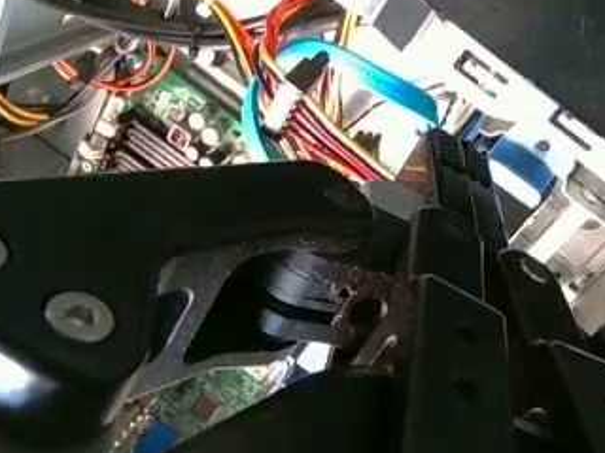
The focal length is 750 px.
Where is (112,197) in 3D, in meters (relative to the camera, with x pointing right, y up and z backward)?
(-0.023, 0.004, -0.094)

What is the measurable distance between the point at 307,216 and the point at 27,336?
4.6 centimetres

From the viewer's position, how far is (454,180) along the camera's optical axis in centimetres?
14.5

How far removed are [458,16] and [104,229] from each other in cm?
9.1

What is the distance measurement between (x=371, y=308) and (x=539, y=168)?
0.255 feet

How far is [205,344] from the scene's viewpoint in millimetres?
108

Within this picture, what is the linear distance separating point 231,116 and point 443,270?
274 mm

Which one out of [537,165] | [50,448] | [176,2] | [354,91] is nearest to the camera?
[50,448]

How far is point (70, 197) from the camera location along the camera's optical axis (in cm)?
9.1

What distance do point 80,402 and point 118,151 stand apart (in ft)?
1.10

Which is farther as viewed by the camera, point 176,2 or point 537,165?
point 176,2

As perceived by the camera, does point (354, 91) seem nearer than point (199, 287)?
No

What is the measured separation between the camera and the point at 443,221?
0.13m

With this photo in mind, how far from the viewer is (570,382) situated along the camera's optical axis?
0.299ft

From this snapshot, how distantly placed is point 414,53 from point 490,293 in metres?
0.06

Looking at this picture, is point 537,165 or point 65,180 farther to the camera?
point 537,165

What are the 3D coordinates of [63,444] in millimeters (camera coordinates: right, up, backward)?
(-23, -21, -75)

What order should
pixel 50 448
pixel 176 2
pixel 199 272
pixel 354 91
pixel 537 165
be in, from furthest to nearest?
pixel 354 91 > pixel 176 2 > pixel 537 165 > pixel 199 272 > pixel 50 448

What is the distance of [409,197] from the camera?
0.14 m

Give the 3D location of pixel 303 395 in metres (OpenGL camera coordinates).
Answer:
(0.000, -0.019, -0.082)

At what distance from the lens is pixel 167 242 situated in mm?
91

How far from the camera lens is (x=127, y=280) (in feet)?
0.27

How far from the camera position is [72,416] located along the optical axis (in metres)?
0.07
